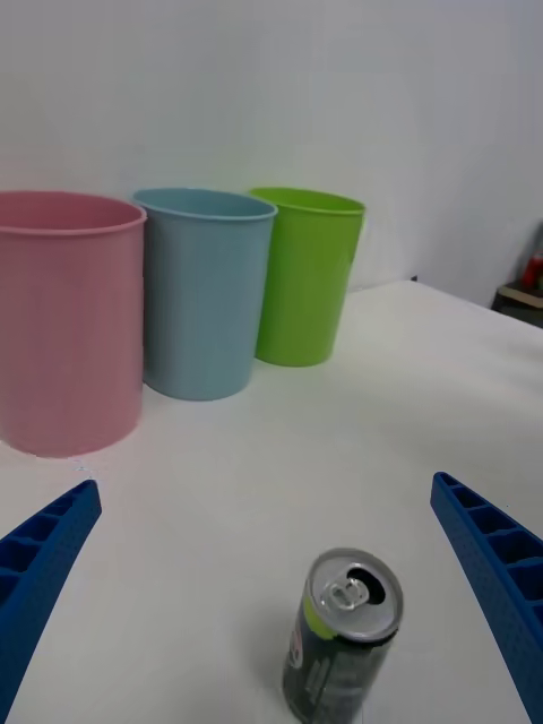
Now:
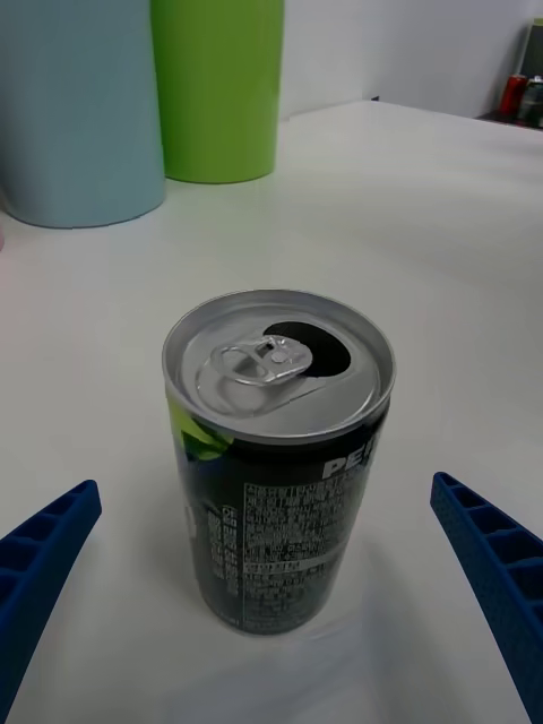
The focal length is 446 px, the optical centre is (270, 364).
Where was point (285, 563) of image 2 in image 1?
[344, 690]
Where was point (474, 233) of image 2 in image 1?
[479, 439]
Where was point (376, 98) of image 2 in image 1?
[415, 278]
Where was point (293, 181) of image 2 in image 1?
[346, 368]
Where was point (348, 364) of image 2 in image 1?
[384, 599]
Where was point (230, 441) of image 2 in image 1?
[335, 635]
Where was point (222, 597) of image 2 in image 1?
[304, 704]
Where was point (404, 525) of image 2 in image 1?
[406, 675]
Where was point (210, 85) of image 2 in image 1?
[296, 306]
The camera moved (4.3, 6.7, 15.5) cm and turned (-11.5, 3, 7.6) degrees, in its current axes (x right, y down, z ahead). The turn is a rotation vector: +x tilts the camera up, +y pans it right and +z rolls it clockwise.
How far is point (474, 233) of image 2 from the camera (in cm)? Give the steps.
In image 1: (479, 439)
Lens distortion: small
Without the rotation = (479, 439) rotated by (11.5, -3, -7.6) degrees = (452, 323)
Shift in y = 323 - 233 = 90 px
Pixels from centre = 323 - 364 = -41 px
Depth = (focal length · move down - pixels from centre · move ahead) / shift = (446 · 6.7 - (-41) · 15.5) / 90 = (2988.2 - (-635.5)) / 90 = 3623.7 / 90 = 40.3 cm
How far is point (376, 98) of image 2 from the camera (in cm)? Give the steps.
In image 1: (415, 278)
Lens distortion: small
Without the rotation = (415, 278) rotated by (11.5, -3, -7.6) degrees = (379, 164)
Shift in y = 164 - 98 = 66 px
Pixels from centre = 164 - 364 = -200 px
Depth = (focal length · move down - pixels from centre · move ahead) / shift = (446 · 6.7 - (-200) · 15.5) / 66 = (2988.2 - (-3100)) / 66 = 6088.2 / 66 = 92.2 cm
